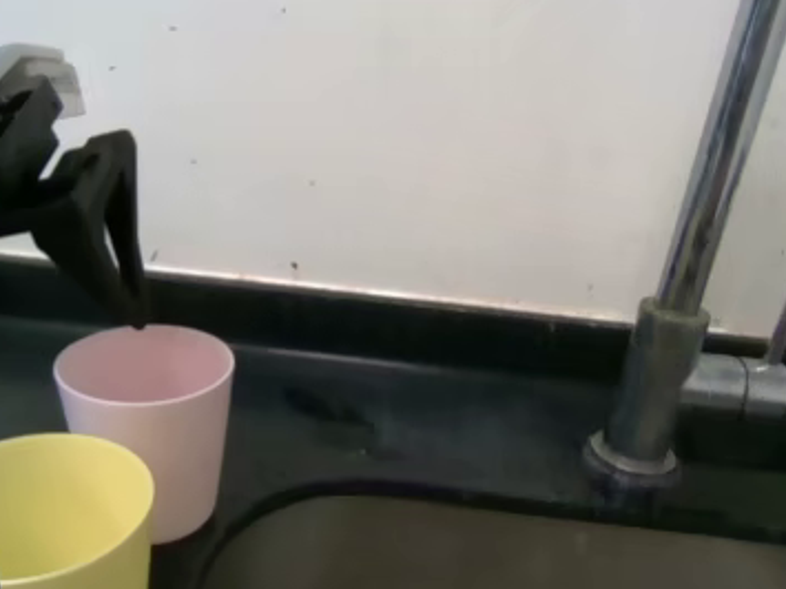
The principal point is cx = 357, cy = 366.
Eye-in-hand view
Give the tap's location relative to the fingertip point as (x, y, z) in millimetres; axes follow the camera with x right, y down, z forward. [174, -24, 299]
